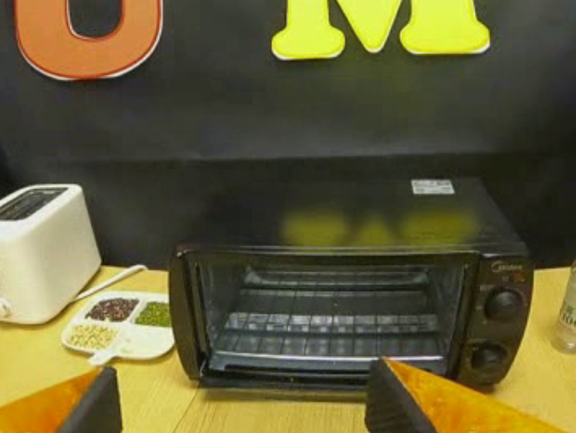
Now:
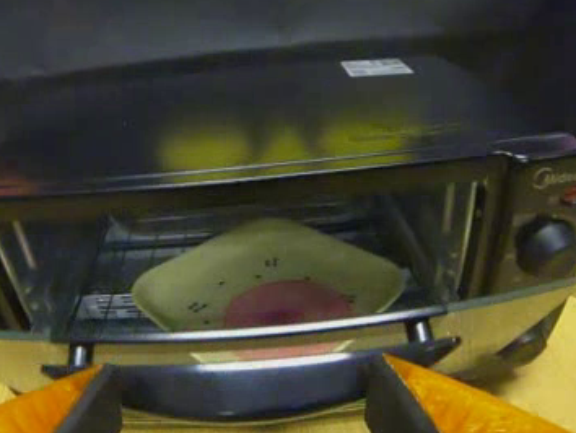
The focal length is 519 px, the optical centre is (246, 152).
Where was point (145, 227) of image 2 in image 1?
[272, 276]
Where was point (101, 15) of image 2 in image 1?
[252, 120]
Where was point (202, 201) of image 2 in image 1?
[312, 263]
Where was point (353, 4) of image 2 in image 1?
[436, 123]
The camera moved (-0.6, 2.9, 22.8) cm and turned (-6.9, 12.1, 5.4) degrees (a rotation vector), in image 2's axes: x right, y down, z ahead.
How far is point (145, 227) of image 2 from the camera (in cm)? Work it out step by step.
Same point in image 1: (272, 276)
Lens distortion: too large to triangulate
Depth by eye ≈ 43.3 cm
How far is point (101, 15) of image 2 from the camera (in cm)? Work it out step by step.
Same point in image 1: (252, 120)
Lens distortion: too large to triangulate
Depth by eye ≈ 54.7 cm
